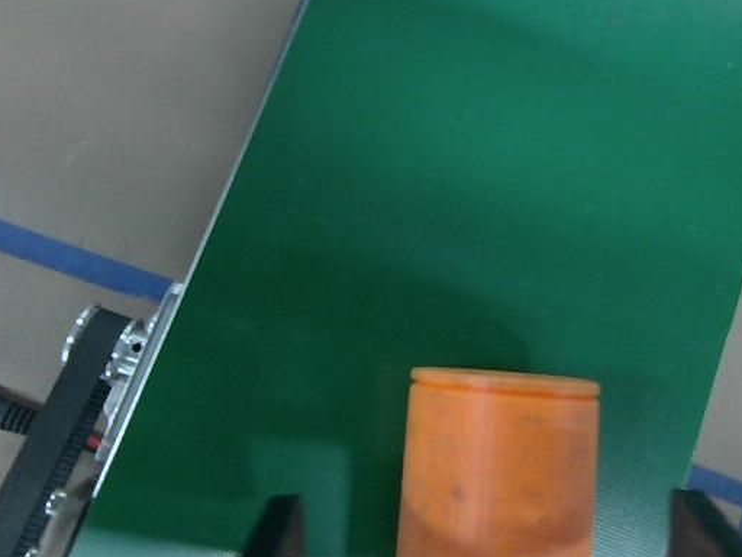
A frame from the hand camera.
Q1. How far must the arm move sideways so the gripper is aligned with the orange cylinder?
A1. Should be 0.004 meters to the right.

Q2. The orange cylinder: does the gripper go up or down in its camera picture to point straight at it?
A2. Up, in the image.

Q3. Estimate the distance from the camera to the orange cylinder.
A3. Approximately 0.149 meters.

